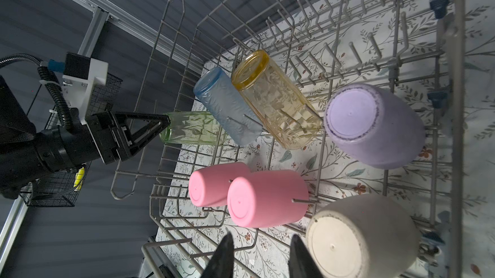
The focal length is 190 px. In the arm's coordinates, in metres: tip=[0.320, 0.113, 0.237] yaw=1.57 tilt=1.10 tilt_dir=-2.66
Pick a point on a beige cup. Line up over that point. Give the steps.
Beige cup: at (360, 241)
Where the gripper would land: (333, 241)
Gap right in the image ≈ 0.020 m
Gap up in the image ≈ 0.000 m
Image right, in the arm's axes = (cos(yaw), sin(yaw)) = (cos(1.57), sin(1.57)) = (0.001, 1.000)
Image up, in the arm's axes = (-sin(yaw), cos(yaw)) = (-1.000, 0.001)
Move = gap right × image right + gap up × image up = 0.020 × (0.001, 1.000) + 0.000 × (-1.000, 0.001) = (0.000, 0.020) m
New position = tip + move = (0.320, 0.113) + (0.000, 0.020) = (0.320, 0.133) m
Distance to move = √(0.000² + 0.020²) = 0.02000 m
Already lined up (within 0.02 m)? 0.02000 ≥ 0.02, so no
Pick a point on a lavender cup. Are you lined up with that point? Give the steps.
Lavender cup: at (375, 126)
Where the gripper would land: (333, 241)
Gap right in the image ≈ 0.048 m
Gap up in the image ≈ 0.078 m
Image right, in the arm's axes = (cos(yaw), sin(yaw)) = (cos(1.57), sin(1.57)) = (0.001, 1.000)
Image up, in the arm's axes = (-sin(yaw), cos(yaw)) = (-1.000, 0.001)
Move = gap right × image right + gap up × image up = 0.048 × (0.001, 1.000) + 0.078 × (-1.000, 0.001) = (-0.078, 0.048) m
New position = tip + move = (0.320, 0.113) + (-0.078, 0.048) = (0.242, 0.161) m
Distance to move = √((-0.078)² + 0.048²) = 0.092 m
Lined up (within 0.02 m)? 0.092 ≥ 0.02, so no
